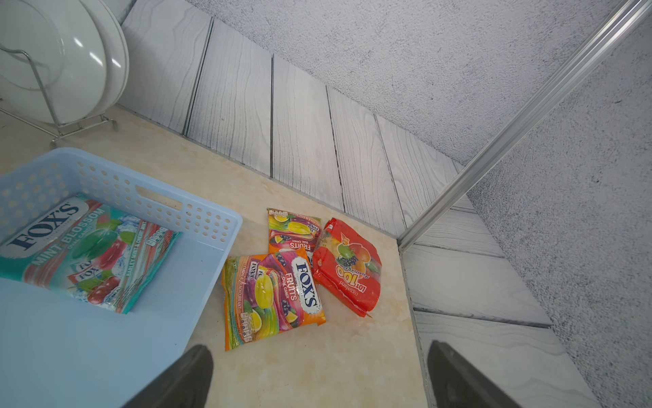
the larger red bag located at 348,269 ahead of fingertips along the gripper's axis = 28.0 cm
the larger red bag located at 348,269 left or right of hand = Right
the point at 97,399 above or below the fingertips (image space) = Below
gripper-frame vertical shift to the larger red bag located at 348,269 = Down 18.4 cm
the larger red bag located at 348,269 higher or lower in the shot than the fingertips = Higher
